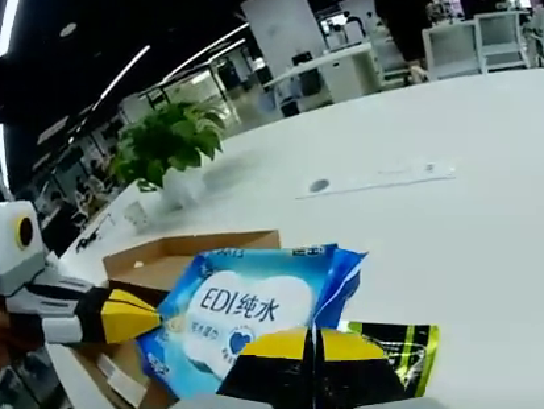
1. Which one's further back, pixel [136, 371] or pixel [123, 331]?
pixel [136, 371]
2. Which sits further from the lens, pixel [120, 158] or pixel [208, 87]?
pixel [208, 87]
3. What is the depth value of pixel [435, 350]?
19.4 cm
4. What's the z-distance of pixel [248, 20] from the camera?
487.2 cm
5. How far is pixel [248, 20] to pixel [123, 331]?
611.3 cm
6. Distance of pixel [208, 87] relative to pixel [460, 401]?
631.8 cm
